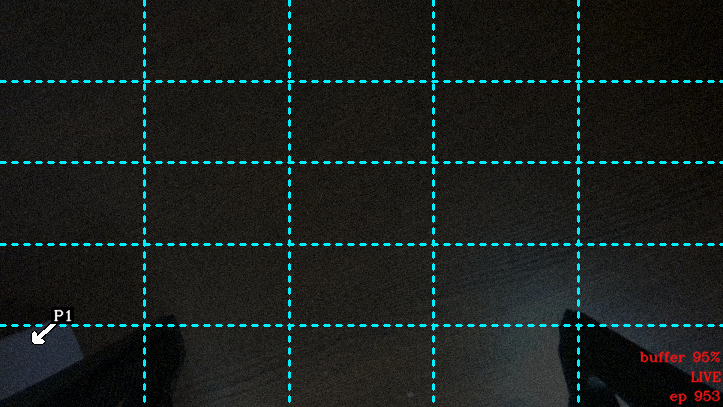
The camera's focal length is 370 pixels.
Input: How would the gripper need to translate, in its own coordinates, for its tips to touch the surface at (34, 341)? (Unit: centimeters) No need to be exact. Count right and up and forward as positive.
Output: (-28, -17, 16)
